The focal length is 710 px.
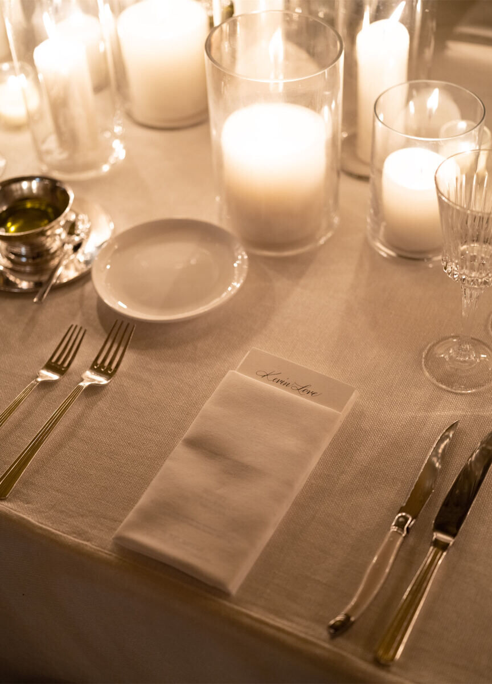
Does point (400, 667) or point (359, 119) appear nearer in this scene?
point (400, 667)

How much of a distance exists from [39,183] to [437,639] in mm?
725

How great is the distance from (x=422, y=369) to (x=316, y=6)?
0.60 meters

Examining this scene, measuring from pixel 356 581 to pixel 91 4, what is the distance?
0.86 meters

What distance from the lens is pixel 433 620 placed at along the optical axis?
22.4 inches

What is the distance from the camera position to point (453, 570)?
1.98 ft

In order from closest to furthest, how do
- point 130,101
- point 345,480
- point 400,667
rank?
point 400,667
point 345,480
point 130,101

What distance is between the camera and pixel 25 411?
2.48 ft

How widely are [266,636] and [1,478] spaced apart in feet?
0.97

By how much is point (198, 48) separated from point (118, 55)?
0.14 meters

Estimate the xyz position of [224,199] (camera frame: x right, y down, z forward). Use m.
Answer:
(-0.03, -0.19, 0.97)

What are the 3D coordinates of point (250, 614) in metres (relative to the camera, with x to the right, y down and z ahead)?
(0.00, 0.22, 0.58)

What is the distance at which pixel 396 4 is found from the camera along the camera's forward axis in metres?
0.96

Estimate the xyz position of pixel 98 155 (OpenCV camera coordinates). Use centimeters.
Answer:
(-23, -29, 111)

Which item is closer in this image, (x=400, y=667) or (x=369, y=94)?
(x=400, y=667)

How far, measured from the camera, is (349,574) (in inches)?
23.8

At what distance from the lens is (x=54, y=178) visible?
3.27ft

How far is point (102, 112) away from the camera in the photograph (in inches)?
43.9

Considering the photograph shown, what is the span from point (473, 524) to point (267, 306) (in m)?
0.36

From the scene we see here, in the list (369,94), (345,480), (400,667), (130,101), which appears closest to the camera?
(400,667)

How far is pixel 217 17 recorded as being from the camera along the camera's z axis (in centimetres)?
105

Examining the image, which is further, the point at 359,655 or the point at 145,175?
the point at 145,175

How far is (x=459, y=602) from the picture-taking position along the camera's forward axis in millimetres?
582
